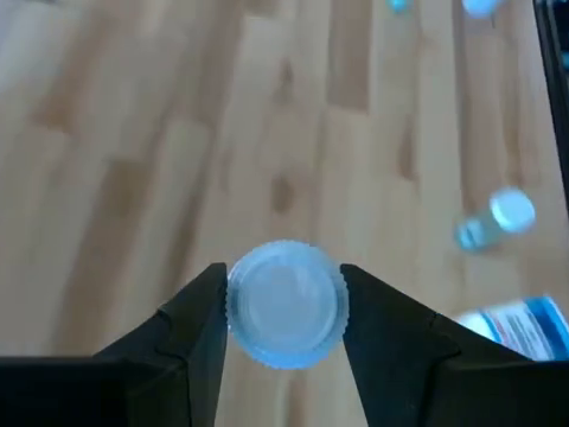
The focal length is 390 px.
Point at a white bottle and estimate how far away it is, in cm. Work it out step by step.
Pixel: (286, 319)
Edges: (288, 241), (288, 369)
Apparent span = 369 - 241 = 128 px
Physical span ≈ 3.1 cm
Distance from the camera = focal length × physical span / apparent span = 390 × 3.1 / 128 = 9.4 cm
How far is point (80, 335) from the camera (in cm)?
27.7
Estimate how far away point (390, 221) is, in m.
0.322
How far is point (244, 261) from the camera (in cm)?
9.8
